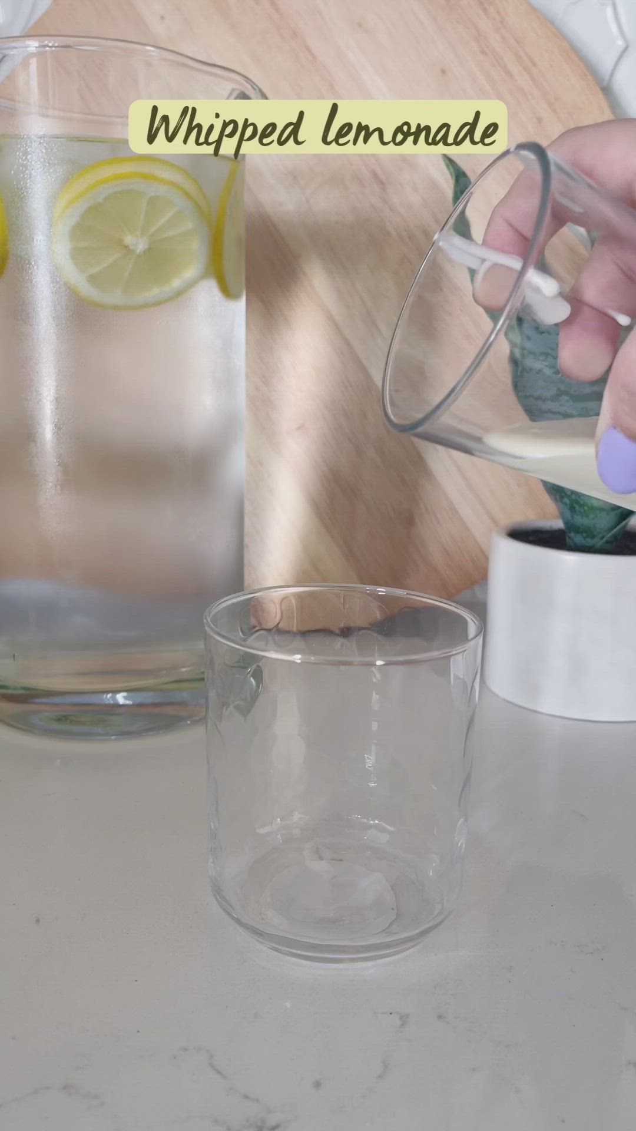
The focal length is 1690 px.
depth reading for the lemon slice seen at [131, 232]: 59.1 cm.
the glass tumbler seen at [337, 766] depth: 52.4 cm.
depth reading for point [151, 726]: 63.4 cm.
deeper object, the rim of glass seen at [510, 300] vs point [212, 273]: Point [212, 273].
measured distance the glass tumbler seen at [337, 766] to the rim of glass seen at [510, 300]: 15.8 cm.
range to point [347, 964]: 47.6 cm.
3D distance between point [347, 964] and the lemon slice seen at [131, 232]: 26.7 cm.
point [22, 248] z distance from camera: 58.9 cm.
